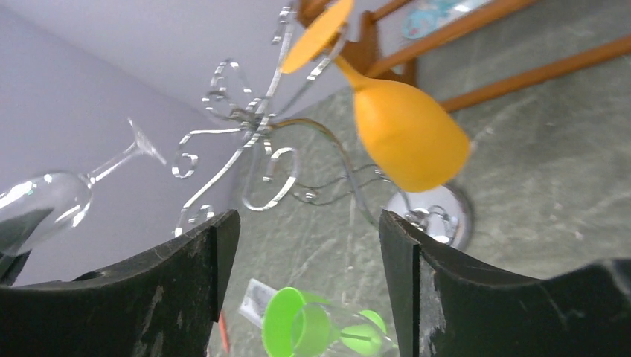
How far does the spot at (71, 273) lie from the point of view of this shot?
Options: 0.708 meters | 0.359 meters
-> 0.708 meters
How far does the spot at (150, 17) lie from the point of view of this shot?
Options: 1.133 meters | 0.712 meters
-> 0.712 meters
How far does the spot at (160, 27) lie from the point of view of this shot?
Options: 0.355 meters | 0.735 meters
-> 0.735 meters
How far does the spot at (417, 318) lie from the point of view of this shot?
Options: 0.151 meters | 0.088 meters | 0.051 meters | 0.030 meters
-> 0.088 meters
How far does the spot at (346, 140) lie from the point of view of this shot?
Options: 0.354 meters | 2.943 meters | 0.717 meters | 1.452 meters
-> 0.717 meters
How far does the spot at (398, 52) lie from the point of view of this shot?
Options: 2.854 meters | 1.548 meters | 0.840 meters | 0.456 meters
-> 0.456 meters
Let me know the depth of the spot at (48, 139).
Options: 0.733 meters | 1.613 meters | 7.802 meters | 3.547 meters
-> 0.733 meters
